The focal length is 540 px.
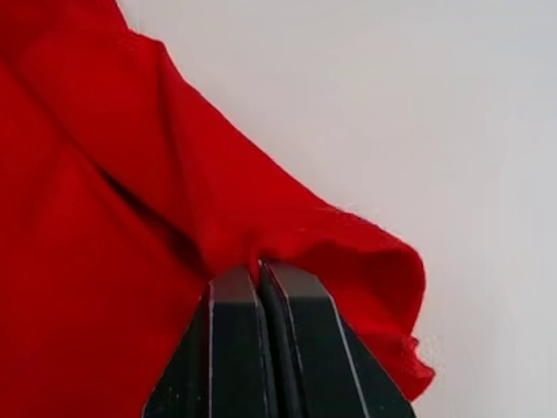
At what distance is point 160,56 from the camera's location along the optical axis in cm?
21.3

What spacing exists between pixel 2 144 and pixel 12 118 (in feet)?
0.052

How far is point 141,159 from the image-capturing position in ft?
0.582

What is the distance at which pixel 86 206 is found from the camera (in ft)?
0.545

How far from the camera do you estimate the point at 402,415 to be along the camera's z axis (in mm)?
62

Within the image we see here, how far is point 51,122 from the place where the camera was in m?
0.196

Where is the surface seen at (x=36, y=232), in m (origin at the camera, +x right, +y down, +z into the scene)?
(-0.074, 0.007, 0.157)

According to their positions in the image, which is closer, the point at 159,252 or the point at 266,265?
the point at 266,265

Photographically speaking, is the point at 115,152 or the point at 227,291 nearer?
the point at 227,291

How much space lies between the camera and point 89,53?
0.703 ft

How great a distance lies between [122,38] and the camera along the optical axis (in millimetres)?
221

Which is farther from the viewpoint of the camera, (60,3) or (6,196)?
(60,3)

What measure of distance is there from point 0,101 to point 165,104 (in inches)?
2.73

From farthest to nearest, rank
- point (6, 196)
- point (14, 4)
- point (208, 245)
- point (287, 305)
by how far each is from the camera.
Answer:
1. point (14, 4)
2. point (6, 196)
3. point (208, 245)
4. point (287, 305)

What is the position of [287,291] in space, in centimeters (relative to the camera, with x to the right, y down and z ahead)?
(0.1, 1.2, 7.6)

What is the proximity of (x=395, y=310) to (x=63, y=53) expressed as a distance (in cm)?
16.9

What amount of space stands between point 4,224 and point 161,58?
9.2 cm

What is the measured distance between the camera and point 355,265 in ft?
0.386

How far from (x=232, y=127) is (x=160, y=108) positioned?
1.20 inches

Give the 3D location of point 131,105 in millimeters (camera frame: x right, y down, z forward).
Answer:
(-55, -38, 195)

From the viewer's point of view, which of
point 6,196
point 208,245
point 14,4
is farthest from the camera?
point 14,4

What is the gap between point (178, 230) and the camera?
0.521 ft

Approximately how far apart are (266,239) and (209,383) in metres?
0.046
